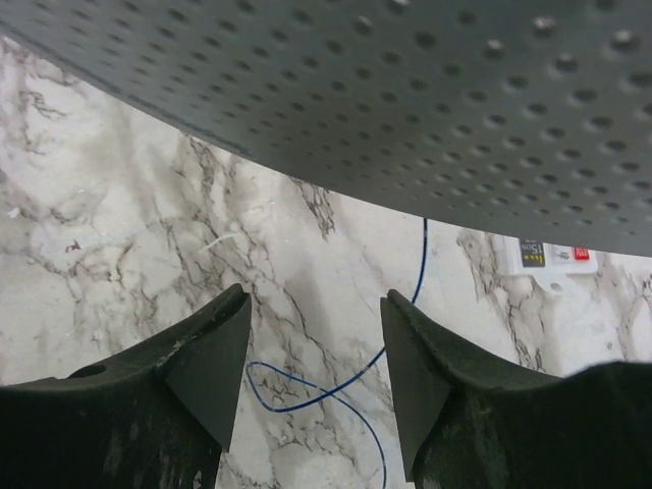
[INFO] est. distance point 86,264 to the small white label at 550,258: 0.34 metres
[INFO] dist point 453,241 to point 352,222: 0.08 metres
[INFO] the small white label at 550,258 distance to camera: 0.31 metres
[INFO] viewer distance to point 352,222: 0.29 metres
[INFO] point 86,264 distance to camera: 0.26 metres
